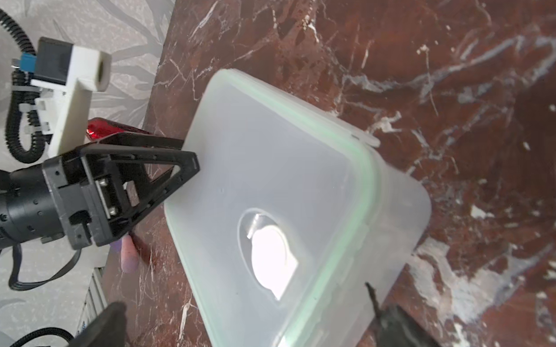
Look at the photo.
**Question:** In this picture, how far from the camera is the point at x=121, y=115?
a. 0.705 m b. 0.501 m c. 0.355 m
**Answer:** a.

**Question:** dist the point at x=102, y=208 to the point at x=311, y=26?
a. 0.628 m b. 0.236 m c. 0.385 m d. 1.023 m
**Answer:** b.

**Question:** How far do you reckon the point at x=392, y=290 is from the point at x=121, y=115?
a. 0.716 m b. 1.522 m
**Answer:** a.

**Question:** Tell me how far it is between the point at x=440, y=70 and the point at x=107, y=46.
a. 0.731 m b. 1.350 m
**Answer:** a.

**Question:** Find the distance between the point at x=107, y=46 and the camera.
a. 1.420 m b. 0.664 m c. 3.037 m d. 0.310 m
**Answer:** b.

